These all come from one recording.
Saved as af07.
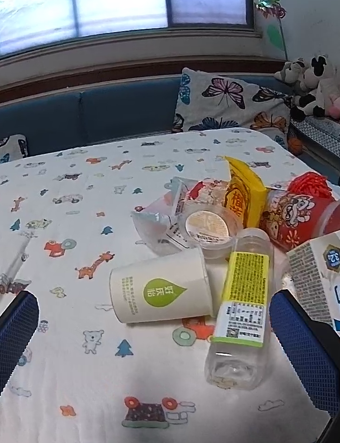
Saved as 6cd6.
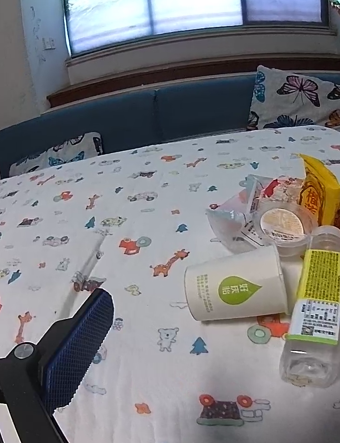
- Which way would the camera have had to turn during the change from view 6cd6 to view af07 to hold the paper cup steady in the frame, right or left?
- Left
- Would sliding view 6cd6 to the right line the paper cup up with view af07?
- No
